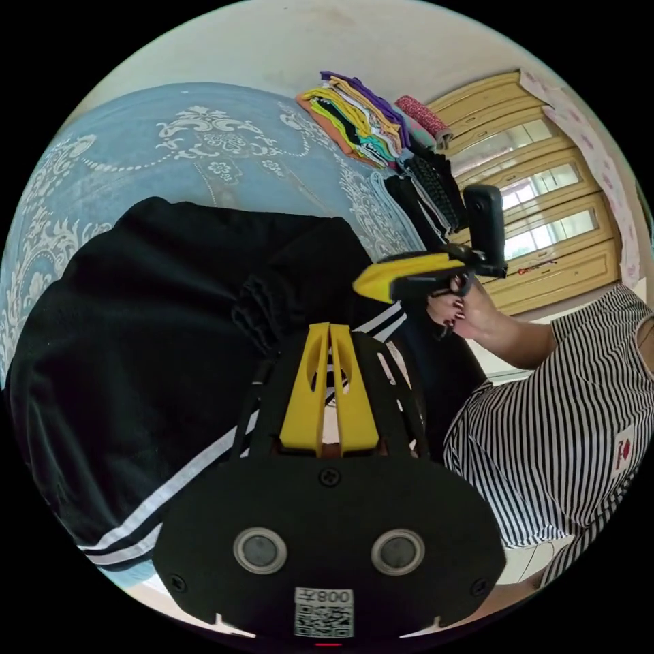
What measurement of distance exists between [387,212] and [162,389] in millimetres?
824

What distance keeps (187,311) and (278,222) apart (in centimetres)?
20.1

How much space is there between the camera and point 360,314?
349 millimetres

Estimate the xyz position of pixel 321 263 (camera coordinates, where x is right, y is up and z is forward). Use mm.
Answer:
(-12, 112, 299)

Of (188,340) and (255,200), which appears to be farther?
(255,200)

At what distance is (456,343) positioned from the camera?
50.6cm

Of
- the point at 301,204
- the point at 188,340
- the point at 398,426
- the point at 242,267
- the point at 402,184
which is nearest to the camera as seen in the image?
the point at 398,426

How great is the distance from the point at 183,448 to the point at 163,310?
15.3 cm

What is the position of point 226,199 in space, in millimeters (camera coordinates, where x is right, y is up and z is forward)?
(-177, 231, 256)

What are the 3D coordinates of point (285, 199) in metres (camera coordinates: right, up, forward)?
(-0.091, 0.279, 0.338)

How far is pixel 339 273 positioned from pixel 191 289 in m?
0.231

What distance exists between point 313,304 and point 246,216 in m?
0.171

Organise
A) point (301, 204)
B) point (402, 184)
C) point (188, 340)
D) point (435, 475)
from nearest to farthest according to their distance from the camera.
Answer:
point (435, 475) → point (188, 340) → point (301, 204) → point (402, 184)

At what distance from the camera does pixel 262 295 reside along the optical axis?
217 millimetres

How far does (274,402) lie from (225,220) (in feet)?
0.865

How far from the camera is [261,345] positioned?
0.228 metres

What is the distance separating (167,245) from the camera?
167 millimetres

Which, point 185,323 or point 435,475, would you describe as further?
point 185,323

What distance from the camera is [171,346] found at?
16.8 cm

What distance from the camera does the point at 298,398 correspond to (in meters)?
0.077

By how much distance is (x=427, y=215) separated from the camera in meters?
0.858

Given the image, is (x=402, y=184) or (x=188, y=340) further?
(x=402, y=184)

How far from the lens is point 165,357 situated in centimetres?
16.1
